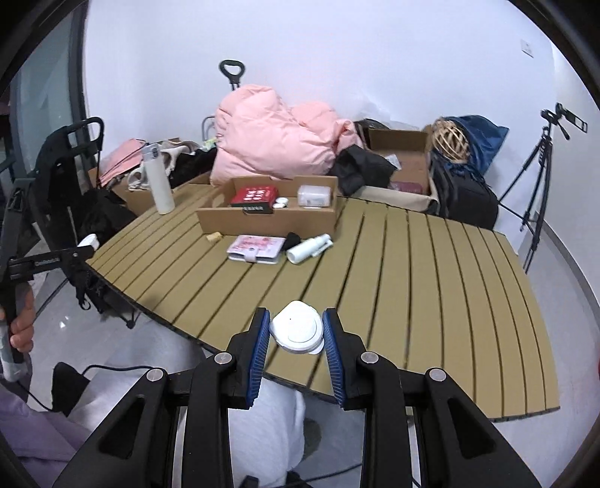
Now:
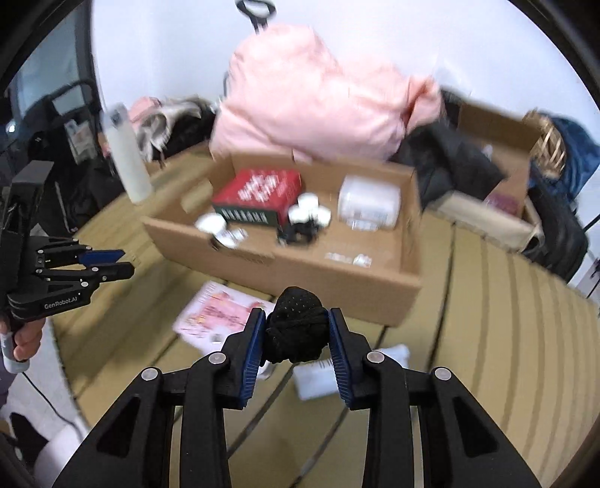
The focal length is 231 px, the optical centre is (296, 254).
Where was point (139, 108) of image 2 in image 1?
[129, 147]
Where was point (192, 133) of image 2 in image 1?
[189, 168]
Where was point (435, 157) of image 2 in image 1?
[353, 167]
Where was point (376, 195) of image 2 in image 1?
[318, 192]
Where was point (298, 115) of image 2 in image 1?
[271, 153]
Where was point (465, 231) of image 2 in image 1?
[376, 203]
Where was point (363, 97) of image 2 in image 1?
[307, 139]
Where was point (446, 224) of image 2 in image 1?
[363, 202]
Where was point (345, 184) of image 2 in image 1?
[300, 189]
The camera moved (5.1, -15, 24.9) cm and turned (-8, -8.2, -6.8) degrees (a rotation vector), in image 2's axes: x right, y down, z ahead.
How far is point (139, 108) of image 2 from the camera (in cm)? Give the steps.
Match in image 1: (129, 147)
Lens distortion: too large to triangulate
Depth by eye ~ 91.9 cm
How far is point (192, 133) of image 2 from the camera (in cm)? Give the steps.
Match in image 1: (189, 168)
Lens distortion: too large to triangulate
Depth by eye ~ 59.1 cm
